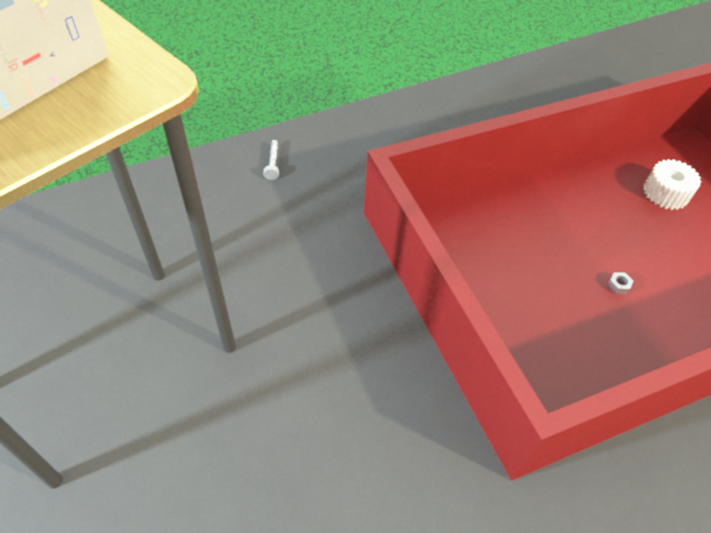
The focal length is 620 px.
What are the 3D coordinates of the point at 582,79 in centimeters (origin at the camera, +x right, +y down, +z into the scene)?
(25.4, -20.9, 69.5)

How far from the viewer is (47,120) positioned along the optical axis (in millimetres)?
269

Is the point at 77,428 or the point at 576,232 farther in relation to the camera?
the point at 576,232

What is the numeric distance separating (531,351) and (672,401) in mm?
101

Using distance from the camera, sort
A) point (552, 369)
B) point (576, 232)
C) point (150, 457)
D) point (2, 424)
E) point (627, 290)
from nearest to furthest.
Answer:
point (2, 424), point (150, 457), point (552, 369), point (627, 290), point (576, 232)

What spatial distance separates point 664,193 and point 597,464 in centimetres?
27.0

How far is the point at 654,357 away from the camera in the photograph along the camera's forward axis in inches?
18.95

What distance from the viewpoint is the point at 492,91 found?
67.6 centimetres

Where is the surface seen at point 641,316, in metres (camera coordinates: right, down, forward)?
(0.231, 0.041, 0.504)

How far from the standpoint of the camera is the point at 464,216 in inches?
22.13

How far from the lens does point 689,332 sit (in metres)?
0.496

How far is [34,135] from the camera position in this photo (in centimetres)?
26.3

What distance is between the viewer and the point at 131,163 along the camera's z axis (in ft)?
6.222

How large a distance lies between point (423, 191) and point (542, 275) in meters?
0.126

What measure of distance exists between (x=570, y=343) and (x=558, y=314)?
27 millimetres

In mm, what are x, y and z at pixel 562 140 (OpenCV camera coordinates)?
(191, -117, 577)

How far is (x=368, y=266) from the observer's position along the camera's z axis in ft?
1.733

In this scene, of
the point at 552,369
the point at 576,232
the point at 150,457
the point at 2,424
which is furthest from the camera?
the point at 576,232

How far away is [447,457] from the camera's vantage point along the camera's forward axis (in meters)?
0.431

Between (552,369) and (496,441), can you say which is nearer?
(496,441)

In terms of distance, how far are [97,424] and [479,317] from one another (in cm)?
27.5

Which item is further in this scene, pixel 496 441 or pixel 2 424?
pixel 496 441

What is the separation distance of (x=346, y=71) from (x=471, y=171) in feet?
5.790
